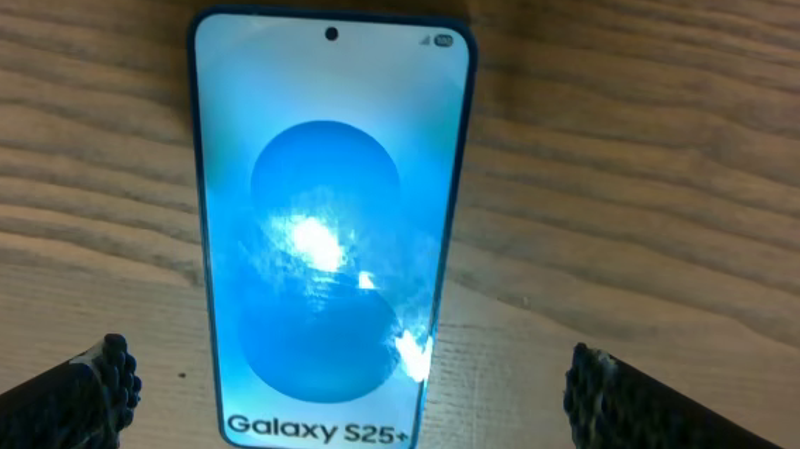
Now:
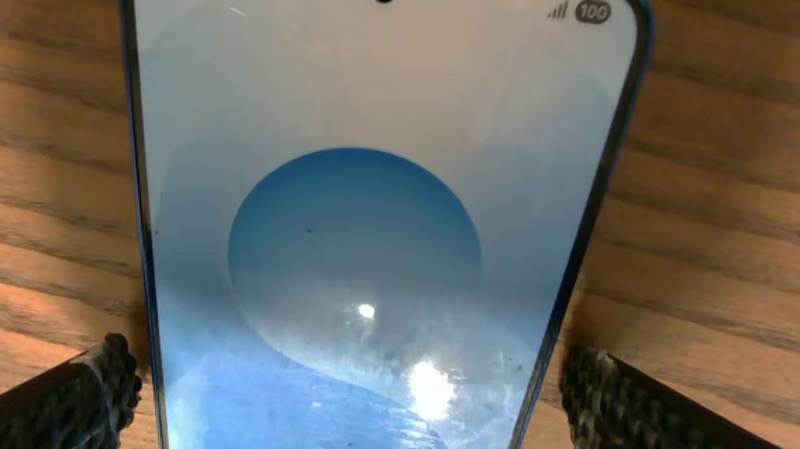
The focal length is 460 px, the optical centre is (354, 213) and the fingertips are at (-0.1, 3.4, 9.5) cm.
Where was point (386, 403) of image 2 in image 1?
[352, 282]
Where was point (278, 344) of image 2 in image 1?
[283, 247]
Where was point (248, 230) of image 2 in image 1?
[263, 171]
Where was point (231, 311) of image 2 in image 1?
[253, 225]
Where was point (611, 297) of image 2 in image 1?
[485, 209]
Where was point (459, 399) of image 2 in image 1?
[397, 277]
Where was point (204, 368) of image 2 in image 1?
[237, 266]
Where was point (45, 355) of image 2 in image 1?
[131, 271]
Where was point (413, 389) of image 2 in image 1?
[368, 271]
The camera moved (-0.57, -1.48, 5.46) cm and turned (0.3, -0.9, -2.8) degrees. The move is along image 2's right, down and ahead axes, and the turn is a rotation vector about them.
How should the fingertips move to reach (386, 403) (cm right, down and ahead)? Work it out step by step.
Match in image 1: (352, 282)
Lens distortion: small
Corrected for the turn = (352, 282) rotated by (-0.3, 0.9, 2.8) degrees = (356, 284)
Disparity in y = 284 - 403 = -119 px
Pixels from centre = 284 - 213 = 71 px
Depth = (focal length × move down - pixels from centre × move ahead) / disparity = (460 × (-1.48) - 71 × 5.46) / (-119) = (-680.8 - 387.66) / (-119) = -1068.46 / (-119) = 9.0 cm
Right of the camera = (x - centre x) × depth / focal length = (386 - 354) × 9.0 / 460 = 0.6 cm
Down from the camera = (y - centre y) × depth / focal length = (403 - 213) × 9.0 / 460 = 3.7 cm
Offset = (right, down, depth) - fingertips = (0.6, 3.7, 9.0) - (-0.1, 3.4, 9.5) = (0.7, 0.3, -0.5) cm
Between the fingers? yes
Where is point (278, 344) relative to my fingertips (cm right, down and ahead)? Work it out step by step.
Match in image 1: (283, 247)
Lens distortion: small
Corrected for the turn = (283, 247) rotated by (-0.3, 0.9, 2.8) degrees = (289, 246)
Disparity in y = 246 - 344 = -98 px
Pixels from centre = 246 - 213 = 33 px
Depth = (focal length × move down - pixels from centre × move ahead) / disparity = (460 × (-1.48) - 33 × 5.46) / (-98) = (-680.8 - 180.18) / (-98) = -860.98 / (-98) = 8.8 cm
Right of the camera = (x - centre x) × depth / focal length = (278 - 354) × 8.8 / 460 = -1.5 cm
Down from the camera = (y - centre y) × depth / focal length = (344 - 213) × 8.8 / 460 = 2.5 cm
Offset = (right, down, depth) - fingertips = (-1.5, 2.5, 8.8) - (-0.1, 3.4, 9.5) = (-1.4, -0.9, -0.7) cm
Between the fingers? maybe
